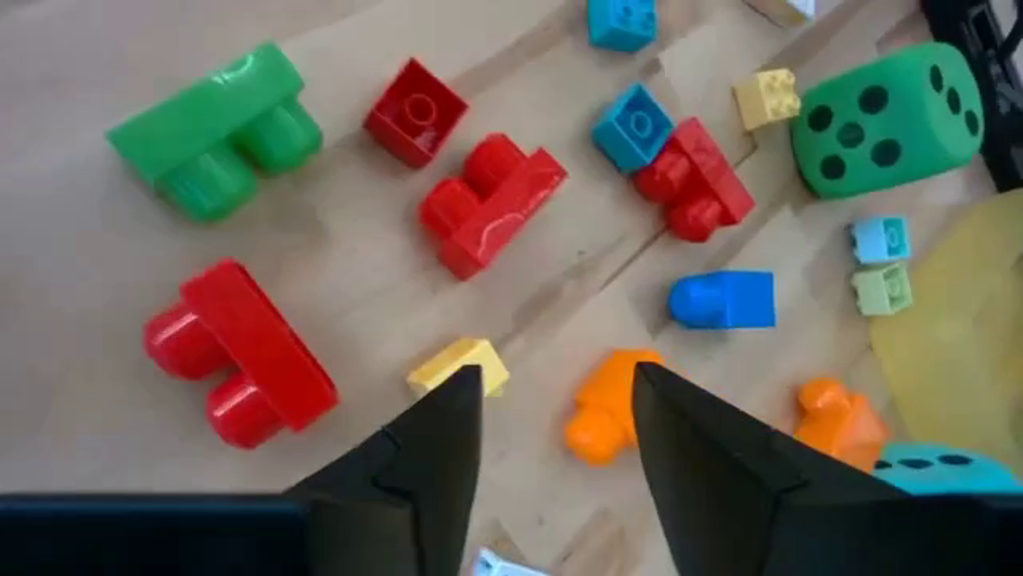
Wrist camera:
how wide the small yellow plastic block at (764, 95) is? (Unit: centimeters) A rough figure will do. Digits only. 4
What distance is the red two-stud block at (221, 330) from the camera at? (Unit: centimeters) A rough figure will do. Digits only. 17
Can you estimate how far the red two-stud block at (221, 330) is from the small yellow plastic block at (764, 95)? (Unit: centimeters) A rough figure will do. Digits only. 33
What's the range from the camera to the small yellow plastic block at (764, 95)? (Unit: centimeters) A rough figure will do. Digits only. 33
